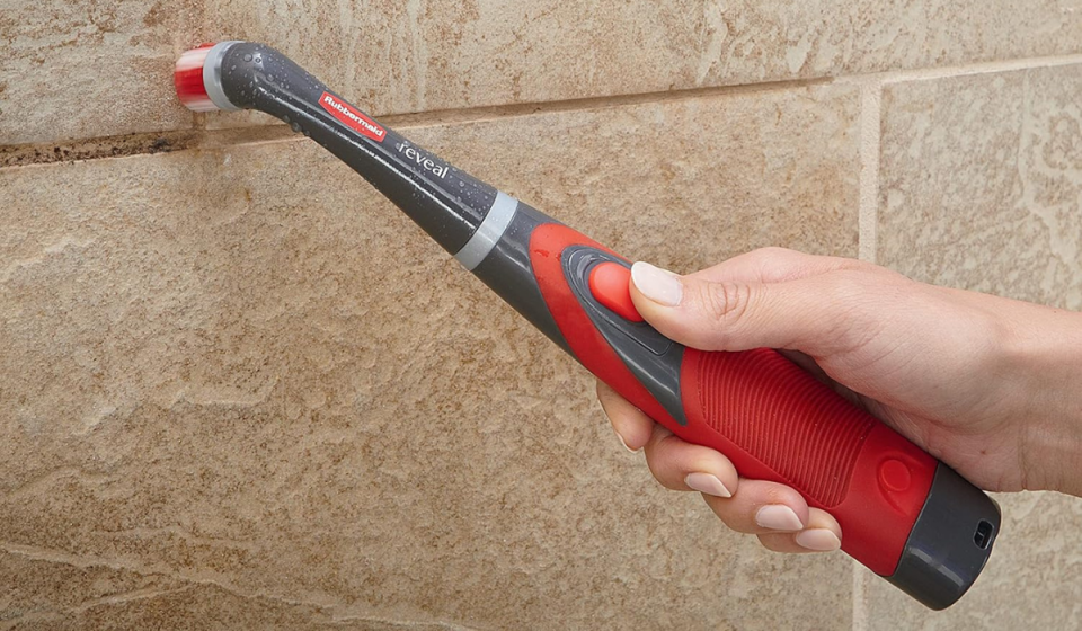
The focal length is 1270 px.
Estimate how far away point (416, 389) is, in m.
0.438
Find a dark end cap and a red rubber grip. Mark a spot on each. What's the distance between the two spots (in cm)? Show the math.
Dark end cap: pixel (948, 541), depth ~ 39.1 cm
Red rubber grip: pixel (766, 420), depth ~ 39.3 cm
Difference across the image ~ 6.7 cm
Depth difference = 39.3 - 39.1 = 0.2 cm
Total distance = sqrt(difference across the image**2 + depth difference**2) = sqrt(6.7**2 + 0.2**2) = 6.7 cm
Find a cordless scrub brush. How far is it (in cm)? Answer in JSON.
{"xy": [631, 352], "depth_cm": 38.7}
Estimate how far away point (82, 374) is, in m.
0.395
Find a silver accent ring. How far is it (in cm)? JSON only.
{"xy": [488, 231], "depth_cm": 38.0}
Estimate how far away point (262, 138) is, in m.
0.410
